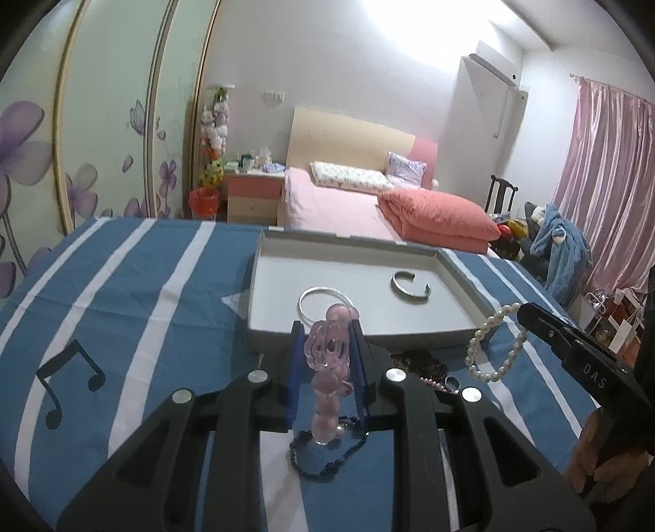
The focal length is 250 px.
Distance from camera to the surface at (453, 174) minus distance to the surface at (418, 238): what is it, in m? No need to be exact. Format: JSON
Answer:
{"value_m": 1.1}
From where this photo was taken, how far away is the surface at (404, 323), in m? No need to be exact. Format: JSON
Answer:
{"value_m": 0.3}
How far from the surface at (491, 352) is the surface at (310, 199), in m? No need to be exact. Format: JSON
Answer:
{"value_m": 1.4}
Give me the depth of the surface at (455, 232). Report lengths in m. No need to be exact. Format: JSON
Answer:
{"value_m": 1.3}
